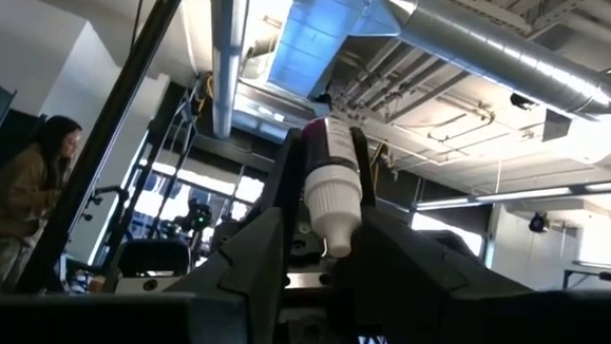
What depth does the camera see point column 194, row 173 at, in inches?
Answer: Measured from the camera, point column 194, row 173 is 176.0 in away.
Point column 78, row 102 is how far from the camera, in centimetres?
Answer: In this image, the depth of point column 78, row 102 is roughly 354.4 cm.
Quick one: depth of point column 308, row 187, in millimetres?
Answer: Point column 308, row 187 is at a depth of 106 mm.
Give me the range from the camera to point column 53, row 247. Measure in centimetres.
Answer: Measured from the camera, point column 53, row 247 is 58.2 cm away.
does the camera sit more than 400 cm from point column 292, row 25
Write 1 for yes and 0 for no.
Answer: 0
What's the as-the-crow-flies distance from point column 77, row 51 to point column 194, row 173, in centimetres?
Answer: The straight-line distance between point column 77, row 51 and point column 194, row 173 is 187.5 cm.
